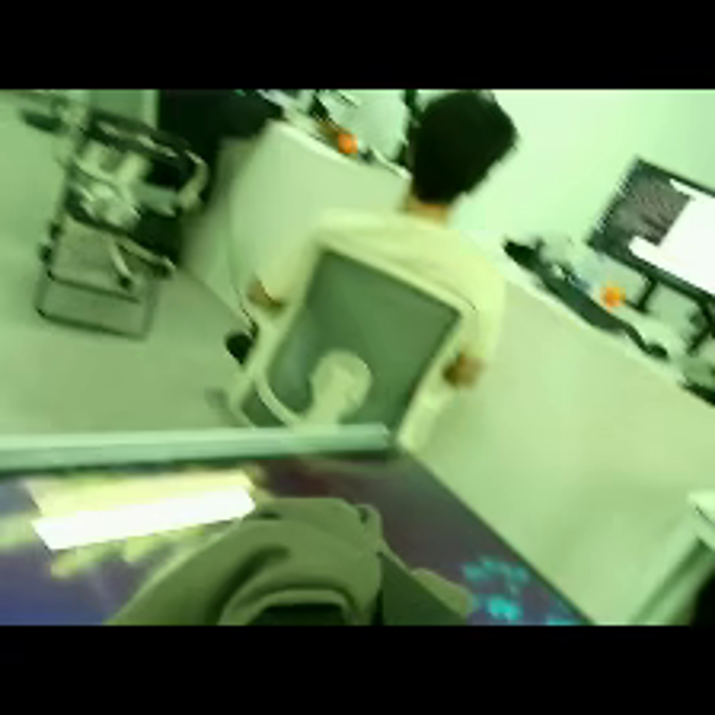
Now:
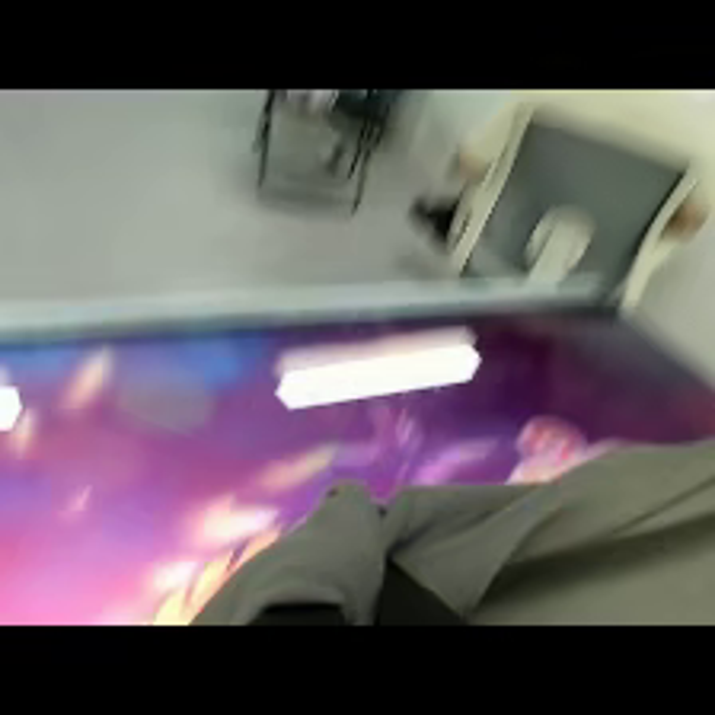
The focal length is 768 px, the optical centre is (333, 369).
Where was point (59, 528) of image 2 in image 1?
out of view
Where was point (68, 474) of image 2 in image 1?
out of view
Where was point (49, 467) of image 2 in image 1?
out of view
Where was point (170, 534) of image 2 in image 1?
out of view
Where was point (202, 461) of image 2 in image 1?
out of view
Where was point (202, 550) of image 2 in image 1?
out of view
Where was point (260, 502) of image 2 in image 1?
out of view
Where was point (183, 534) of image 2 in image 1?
out of view
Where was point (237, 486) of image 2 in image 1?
out of view
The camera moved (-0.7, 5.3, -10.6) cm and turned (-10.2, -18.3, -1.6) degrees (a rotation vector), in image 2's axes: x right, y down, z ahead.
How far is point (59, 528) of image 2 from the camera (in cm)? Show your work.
Same point in image 1: out of view, so can't triangulate
Depth by eye ≈ 72.2 cm
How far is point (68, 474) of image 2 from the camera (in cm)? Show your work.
Same point in image 1: out of view, so can't triangulate
Depth by eye ≈ 76.5 cm
